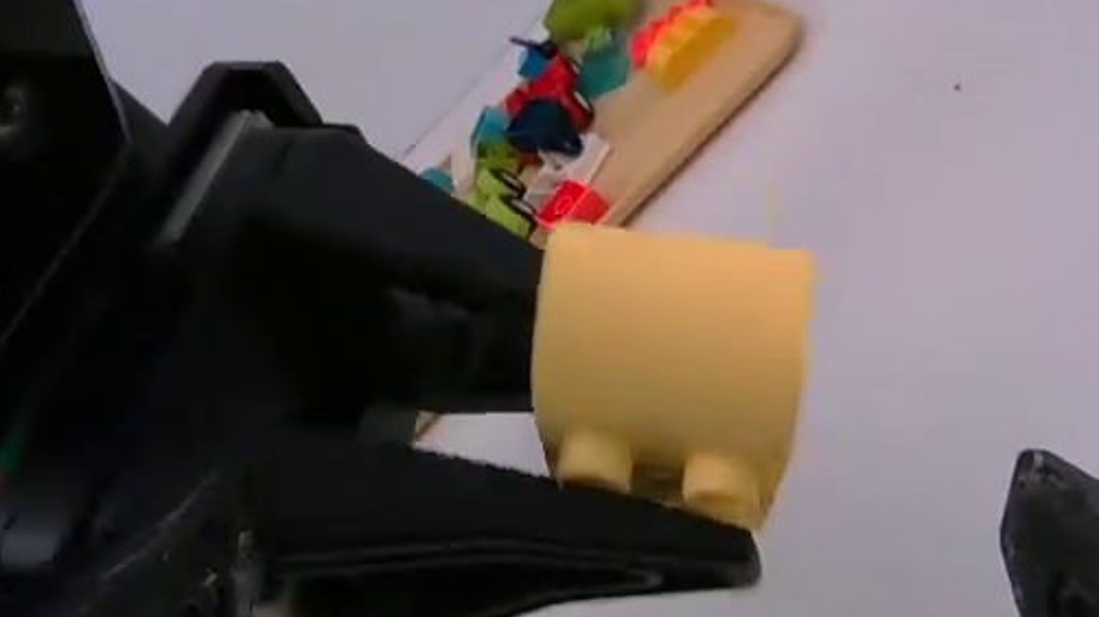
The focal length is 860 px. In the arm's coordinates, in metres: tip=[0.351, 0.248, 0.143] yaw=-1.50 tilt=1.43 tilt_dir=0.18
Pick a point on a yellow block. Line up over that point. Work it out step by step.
Yellow block: at (666, 338)
Where the gripper would land: (731, 575)
Error right in the image ≈ 0.009 m (measured in the arm's xy plane; from this camera angle, the point appears left of the landing spot)
Error up in the image ≈ 0.015 m
Image right, in the arm's axes = (cos(yaw), sin(yaw)) = (cos(-1.50), sin(-1.50)) = (0.071, -0.997)
Image up, in the arm's axes = (-sin(yaw), cos(yaw)) = (0.997, 0.071)
Move = error right × image right + error up × image up = 0.009 × (0.071, -0.997) + 0.015 × (0.997, 0.071) = (0.016, -0.008) m
Goal = tip + move = (0.351, 0.248) + (0.016, -0.008) = (0.367, 0.240) m
Distance to move = √(0.016² + (-0.008)²) = 0.018 m
Lined up already (within 0.02 m)? 0.018 < 0.02, so yes
